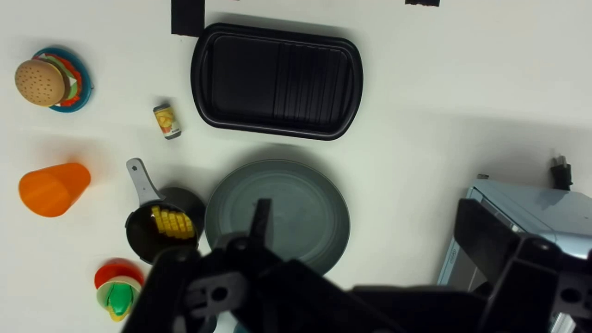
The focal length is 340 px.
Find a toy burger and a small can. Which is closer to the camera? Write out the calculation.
Toy burger: pixel (42, 83), depth ≈ 47.8 cm
Small can: pixel (166, 121), depth ≈ 53.1 cm
Compare the depths: 47.8 < 53.1
Closer: toy burger
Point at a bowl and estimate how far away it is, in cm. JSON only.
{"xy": [119, 273], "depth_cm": 64.4}
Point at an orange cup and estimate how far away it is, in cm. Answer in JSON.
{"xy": [53, 189], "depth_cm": 57.6}
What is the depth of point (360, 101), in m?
0.539
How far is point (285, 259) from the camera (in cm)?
63.2
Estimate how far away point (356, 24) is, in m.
0.501
